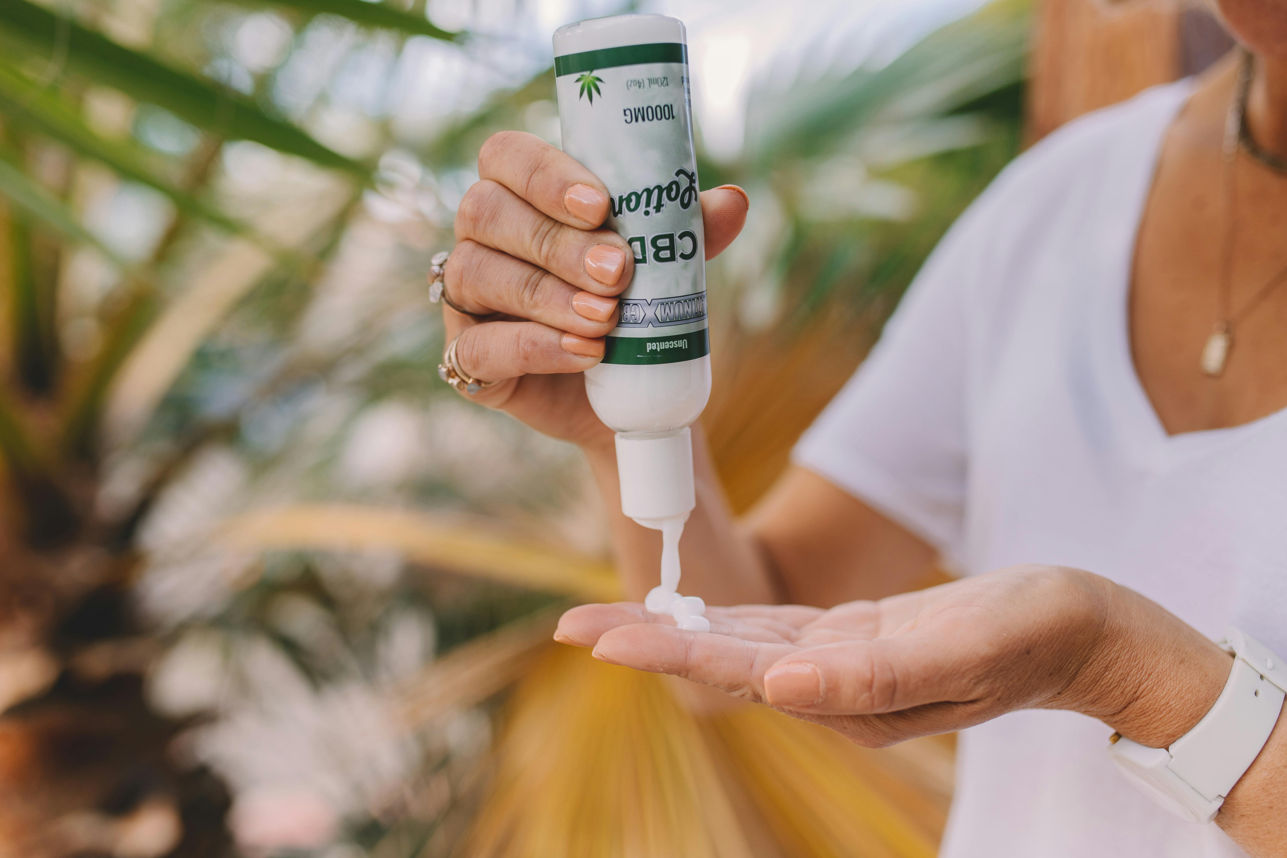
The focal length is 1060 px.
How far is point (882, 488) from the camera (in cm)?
43.9
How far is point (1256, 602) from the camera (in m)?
0.301
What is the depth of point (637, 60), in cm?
26.5
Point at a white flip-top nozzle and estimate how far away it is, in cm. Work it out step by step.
Position in the image: (655, 475)
Edge pixels: (653, 432), (659, 529)
Apparent size = √((659 - 653)² + (529 - 432)²) = 97 px
Physical size ≈ 2.8 cm
Depth = focal length · physical size / apparent size = 1060 · 2.8 / 97 = 30.6 cm
